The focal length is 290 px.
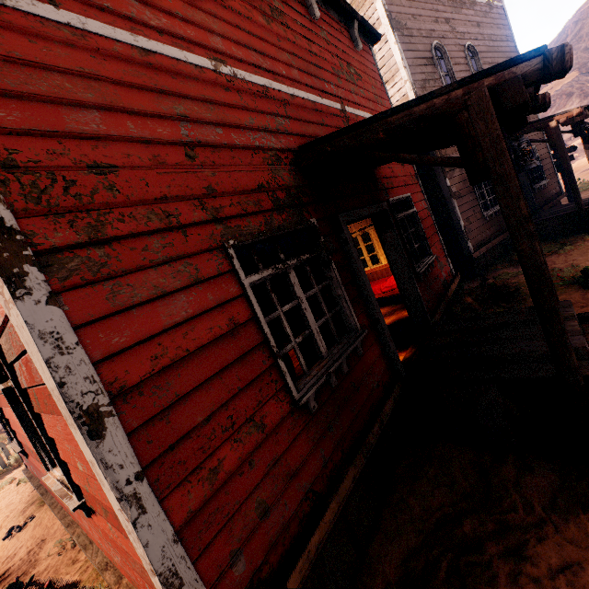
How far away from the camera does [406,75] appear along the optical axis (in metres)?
8.27

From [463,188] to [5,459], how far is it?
19260 mm

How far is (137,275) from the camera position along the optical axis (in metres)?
1.86

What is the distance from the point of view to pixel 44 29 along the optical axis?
5.89 ft

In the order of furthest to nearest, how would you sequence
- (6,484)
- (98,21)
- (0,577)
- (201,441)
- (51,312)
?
(6,484) > (0,577) > (98,21) > (201,441) > (51,312)

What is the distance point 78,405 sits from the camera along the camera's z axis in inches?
57.9

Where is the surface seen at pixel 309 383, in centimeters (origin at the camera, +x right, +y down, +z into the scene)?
(14, 81, 270)

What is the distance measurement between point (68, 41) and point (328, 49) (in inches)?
180

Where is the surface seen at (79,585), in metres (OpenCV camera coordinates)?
(-2.96, 4.02, 4.06)

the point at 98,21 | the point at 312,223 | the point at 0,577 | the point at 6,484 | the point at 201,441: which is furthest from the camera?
the point at 6,484

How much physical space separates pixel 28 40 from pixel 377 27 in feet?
32.3

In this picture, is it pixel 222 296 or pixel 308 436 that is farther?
pixel 308 436

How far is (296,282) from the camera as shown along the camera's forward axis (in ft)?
9.96

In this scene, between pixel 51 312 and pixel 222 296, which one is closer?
pixel 51 312

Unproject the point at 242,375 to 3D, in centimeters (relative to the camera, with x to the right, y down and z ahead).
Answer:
(-40, 62, 224)

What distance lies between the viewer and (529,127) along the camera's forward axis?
29.2 ft

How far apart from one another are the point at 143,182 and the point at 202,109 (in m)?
1.07

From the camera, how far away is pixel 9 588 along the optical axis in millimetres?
3801

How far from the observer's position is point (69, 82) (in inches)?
72.4

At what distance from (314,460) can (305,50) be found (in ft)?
17.9

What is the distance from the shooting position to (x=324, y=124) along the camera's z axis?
4273mm

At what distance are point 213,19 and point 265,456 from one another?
13.7 feet

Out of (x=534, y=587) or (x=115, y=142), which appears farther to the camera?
(x=534, y=587)
